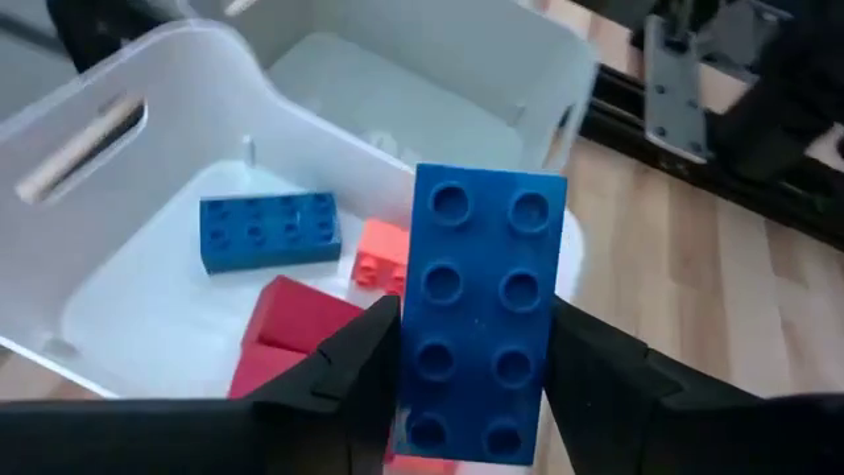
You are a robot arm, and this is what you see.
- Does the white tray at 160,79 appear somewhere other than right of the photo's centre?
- Yes
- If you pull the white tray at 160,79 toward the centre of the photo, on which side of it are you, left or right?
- Right
